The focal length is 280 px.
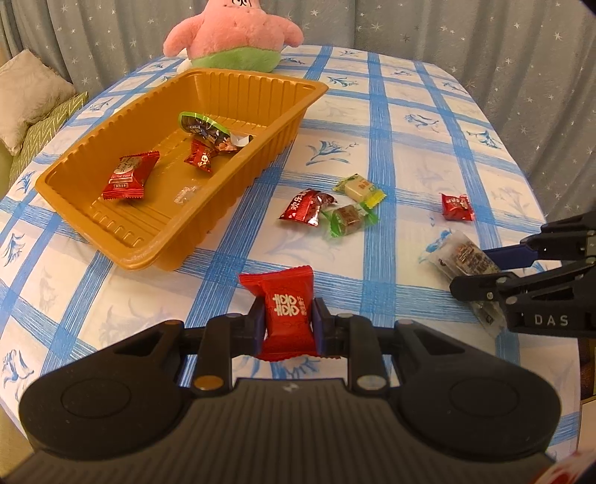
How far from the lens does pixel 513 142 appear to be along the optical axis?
2.267 ft

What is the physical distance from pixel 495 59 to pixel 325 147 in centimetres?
74.0

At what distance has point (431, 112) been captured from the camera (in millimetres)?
369

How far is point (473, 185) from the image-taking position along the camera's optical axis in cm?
26.9

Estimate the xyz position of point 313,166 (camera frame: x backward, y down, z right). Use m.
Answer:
(-0.286, -0.073, 0.024)

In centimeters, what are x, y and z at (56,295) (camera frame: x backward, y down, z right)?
(-18.9, 5.7, -22.2)

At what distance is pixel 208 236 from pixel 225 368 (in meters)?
0.175

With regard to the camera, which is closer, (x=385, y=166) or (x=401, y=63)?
(x=385, y=166)

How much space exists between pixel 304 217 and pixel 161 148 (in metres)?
0.219

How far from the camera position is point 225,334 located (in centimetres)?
8.7

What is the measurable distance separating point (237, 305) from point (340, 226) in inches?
3.99

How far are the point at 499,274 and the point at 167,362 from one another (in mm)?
188

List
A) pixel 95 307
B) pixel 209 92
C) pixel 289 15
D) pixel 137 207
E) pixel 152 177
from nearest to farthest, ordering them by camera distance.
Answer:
1. pixel 95 307
2. pixel 137 207
3. pixel 152 177
4. pixel 209 92
5. pixel 289 15

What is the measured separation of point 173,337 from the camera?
0.081 m

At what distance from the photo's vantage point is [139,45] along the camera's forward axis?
0.683m

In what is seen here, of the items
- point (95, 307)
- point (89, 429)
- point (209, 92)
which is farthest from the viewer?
point (209, 92)

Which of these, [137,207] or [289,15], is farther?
[289,15]

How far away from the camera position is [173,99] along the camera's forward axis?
31.9cm

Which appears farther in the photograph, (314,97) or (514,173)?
(514,173)

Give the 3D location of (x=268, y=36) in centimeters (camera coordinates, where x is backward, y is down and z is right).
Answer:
(-37.0, -32.8, -3.8)

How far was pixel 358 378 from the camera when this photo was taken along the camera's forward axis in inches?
2.43

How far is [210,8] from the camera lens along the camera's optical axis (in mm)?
332

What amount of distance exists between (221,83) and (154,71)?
0.370 m
